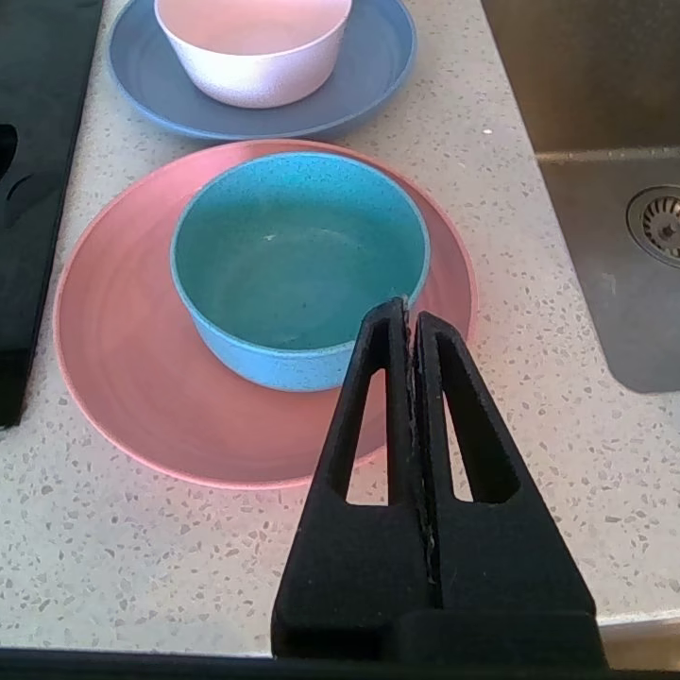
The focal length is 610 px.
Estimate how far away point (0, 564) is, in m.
0.255
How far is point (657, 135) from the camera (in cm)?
68.3
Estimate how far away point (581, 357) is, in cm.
30.1
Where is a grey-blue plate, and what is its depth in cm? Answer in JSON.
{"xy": [337, 110], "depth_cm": 37.3}
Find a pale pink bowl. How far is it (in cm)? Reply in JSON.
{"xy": [262, 39], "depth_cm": 41.2}
